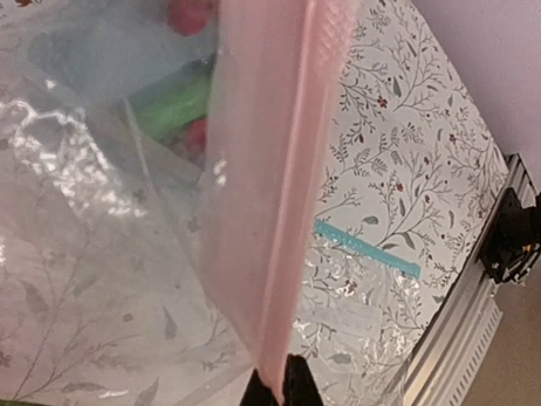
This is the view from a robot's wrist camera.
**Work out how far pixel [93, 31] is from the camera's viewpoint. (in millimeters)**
289

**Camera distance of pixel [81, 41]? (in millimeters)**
286

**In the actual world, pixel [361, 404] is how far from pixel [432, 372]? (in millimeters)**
124

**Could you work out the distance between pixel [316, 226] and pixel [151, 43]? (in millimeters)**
231

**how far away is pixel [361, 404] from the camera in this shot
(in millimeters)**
375

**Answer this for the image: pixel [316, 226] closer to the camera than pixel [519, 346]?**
yes

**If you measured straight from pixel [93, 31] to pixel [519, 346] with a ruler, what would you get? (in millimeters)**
751

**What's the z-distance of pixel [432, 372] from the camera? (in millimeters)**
440

